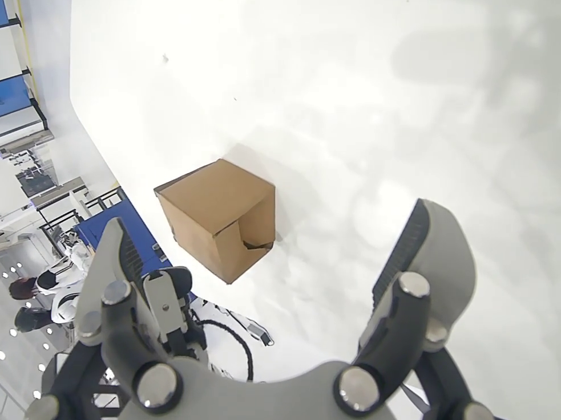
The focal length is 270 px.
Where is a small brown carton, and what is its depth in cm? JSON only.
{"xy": [217, 210], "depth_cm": 23.8}
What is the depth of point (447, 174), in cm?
15.3
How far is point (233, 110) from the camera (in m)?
0.249
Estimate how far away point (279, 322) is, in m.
0.416
